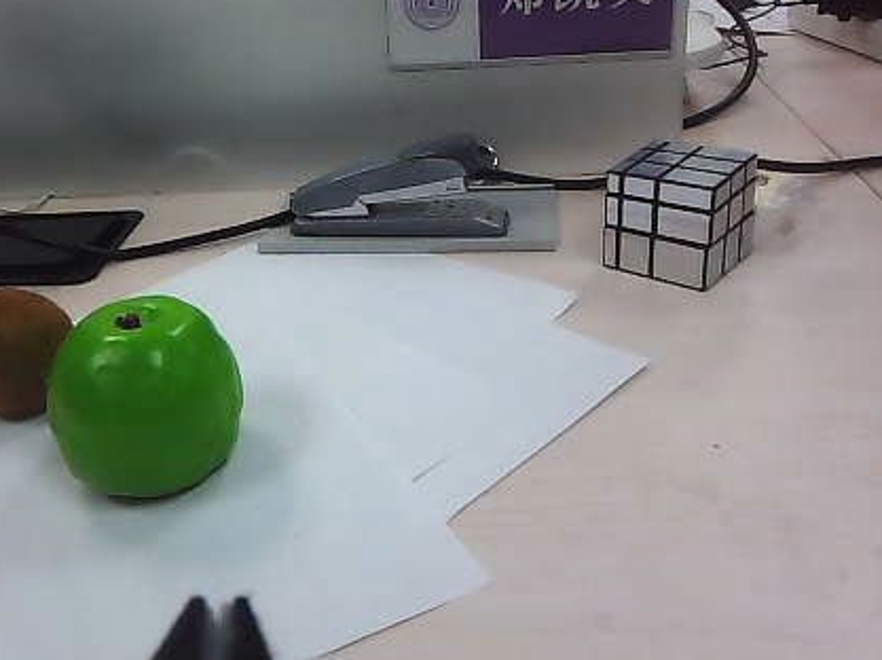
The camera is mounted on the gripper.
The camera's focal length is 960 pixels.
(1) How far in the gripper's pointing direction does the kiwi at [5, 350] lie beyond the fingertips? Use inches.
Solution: Approx. 11.1 in.
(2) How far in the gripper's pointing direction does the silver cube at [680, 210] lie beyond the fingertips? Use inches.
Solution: Approx. 14.5 in.
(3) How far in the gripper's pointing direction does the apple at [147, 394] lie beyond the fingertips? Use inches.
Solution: Approx. 8.5 in.
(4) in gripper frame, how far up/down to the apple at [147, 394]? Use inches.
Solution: Down 6.3 in.
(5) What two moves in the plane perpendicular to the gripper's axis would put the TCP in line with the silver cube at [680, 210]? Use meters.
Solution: Right 0.192 m, then down 0.165 m.
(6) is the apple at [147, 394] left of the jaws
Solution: Yes.
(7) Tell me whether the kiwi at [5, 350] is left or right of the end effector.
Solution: Left.
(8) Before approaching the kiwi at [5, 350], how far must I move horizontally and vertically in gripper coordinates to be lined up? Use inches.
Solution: Left 5.3 in, then down 7.6 in.
